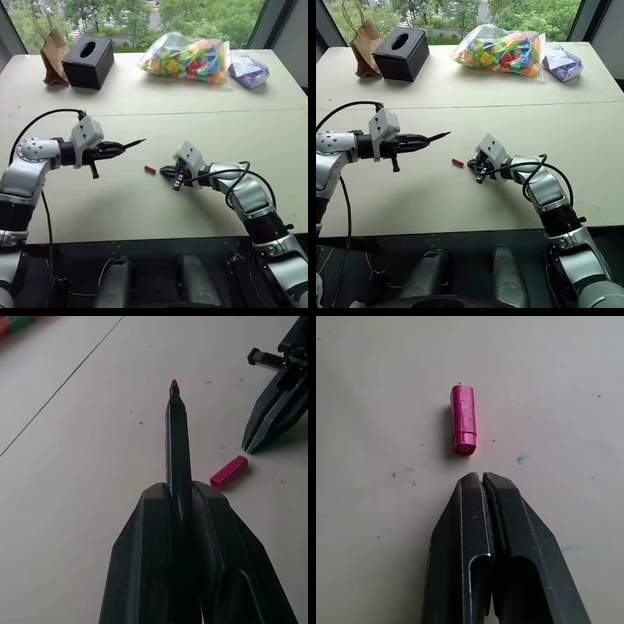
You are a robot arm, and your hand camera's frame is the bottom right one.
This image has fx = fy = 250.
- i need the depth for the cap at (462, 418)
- 10.9 cm
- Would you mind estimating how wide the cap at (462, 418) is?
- 1.0 cm
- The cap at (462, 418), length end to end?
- 3.2 cm
